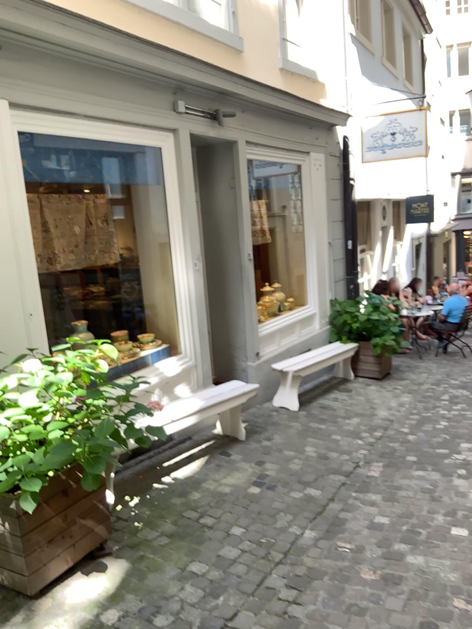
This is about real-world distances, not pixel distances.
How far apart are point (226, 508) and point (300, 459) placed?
3.29 feet

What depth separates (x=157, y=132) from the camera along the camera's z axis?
13.9 feet

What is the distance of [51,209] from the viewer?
3.93 metres

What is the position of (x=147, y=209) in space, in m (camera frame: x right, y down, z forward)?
(-0.79, -0.91, 4.65)

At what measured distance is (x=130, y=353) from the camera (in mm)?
4309

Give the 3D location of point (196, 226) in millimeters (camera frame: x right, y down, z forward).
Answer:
(-362, -778, 4750)

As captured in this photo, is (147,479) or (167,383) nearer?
(147,479)

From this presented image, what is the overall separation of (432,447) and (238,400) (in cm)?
164

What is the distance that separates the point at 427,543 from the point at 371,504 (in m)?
0.54

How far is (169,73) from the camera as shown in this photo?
13.2 feet

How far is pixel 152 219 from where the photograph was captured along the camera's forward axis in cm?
463

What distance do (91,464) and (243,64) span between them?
13.2 ft

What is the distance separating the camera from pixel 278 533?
3012 mm

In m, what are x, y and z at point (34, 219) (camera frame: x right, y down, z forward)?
(-1.43, -0.67, 3.75)

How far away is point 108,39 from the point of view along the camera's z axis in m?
3.43

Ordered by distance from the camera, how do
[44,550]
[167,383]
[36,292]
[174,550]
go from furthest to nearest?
[167,383]
[36,292]
[174,550]
[44,550]

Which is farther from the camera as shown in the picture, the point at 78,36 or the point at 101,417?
the point at 78,36

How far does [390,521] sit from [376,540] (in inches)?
10.4

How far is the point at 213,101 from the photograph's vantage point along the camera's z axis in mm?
4758

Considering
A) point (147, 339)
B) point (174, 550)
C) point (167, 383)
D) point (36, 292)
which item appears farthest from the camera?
point (147, 339)

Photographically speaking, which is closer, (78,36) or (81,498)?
(81,498)

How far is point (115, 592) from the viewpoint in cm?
245

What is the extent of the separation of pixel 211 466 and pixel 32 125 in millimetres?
2626
